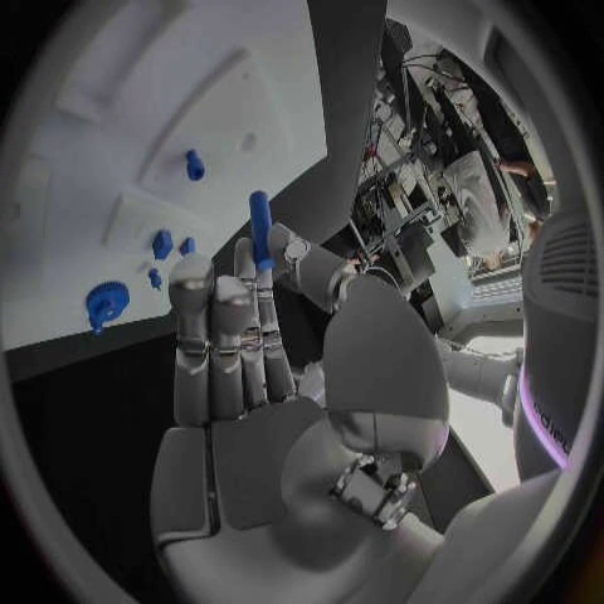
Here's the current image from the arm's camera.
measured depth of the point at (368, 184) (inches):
41.5
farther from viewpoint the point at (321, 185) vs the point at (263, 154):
point at (321, 185)
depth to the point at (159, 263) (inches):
6.9
